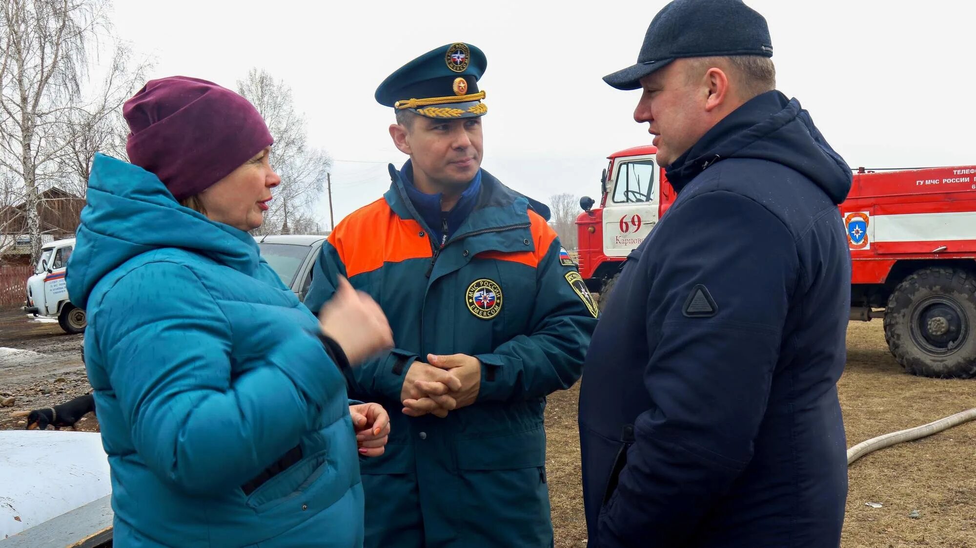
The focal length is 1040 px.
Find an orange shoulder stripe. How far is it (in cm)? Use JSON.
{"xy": [377, 238], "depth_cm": 218.8}
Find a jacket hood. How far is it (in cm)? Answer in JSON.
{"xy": [143, 226], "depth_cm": 155.2}
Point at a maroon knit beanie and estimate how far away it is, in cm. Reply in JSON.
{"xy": [192, 133], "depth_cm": 163.8}
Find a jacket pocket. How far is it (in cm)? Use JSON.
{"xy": [502, 451], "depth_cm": 207.9}
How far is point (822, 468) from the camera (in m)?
1.634
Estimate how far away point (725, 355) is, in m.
1.551
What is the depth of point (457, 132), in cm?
223.3
